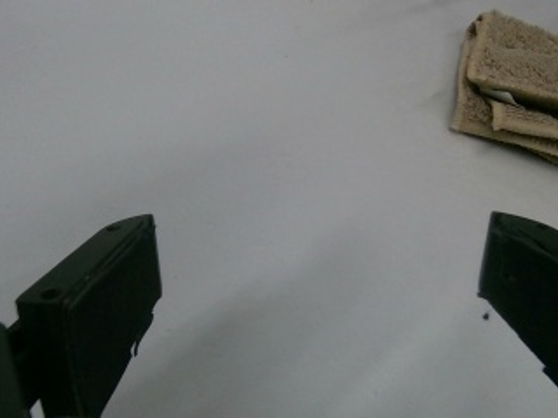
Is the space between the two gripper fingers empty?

Yes, nothing is held between the gripper fingers.

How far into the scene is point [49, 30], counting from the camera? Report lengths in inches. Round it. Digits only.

9

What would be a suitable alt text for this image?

An open black gripper over a pale surface with a folded tan cloth in the upper right corner.

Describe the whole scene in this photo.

A folded tan cloth with a terry-like texture lies on a plain, pale surface, partly cut off at the upper right. Two dark gripper fingers reach in from the lower left and right edges, with nothing held between them. A tiny dark speck is visible near the right finger.

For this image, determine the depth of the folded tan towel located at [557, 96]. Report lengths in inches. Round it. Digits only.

8

